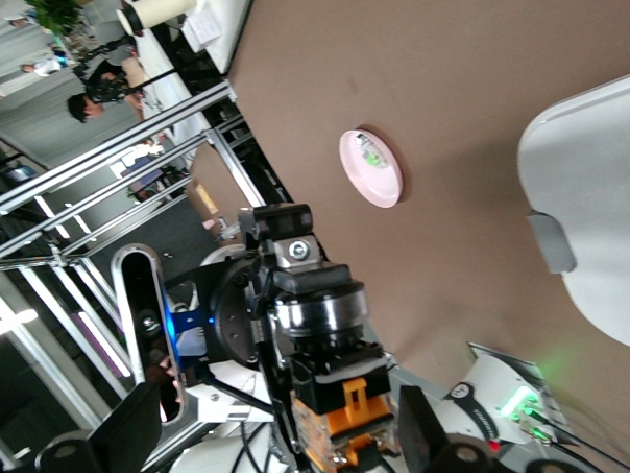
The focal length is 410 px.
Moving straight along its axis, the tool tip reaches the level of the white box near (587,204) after 16.9 cm.
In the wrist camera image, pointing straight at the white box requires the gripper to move up.
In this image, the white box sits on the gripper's right.
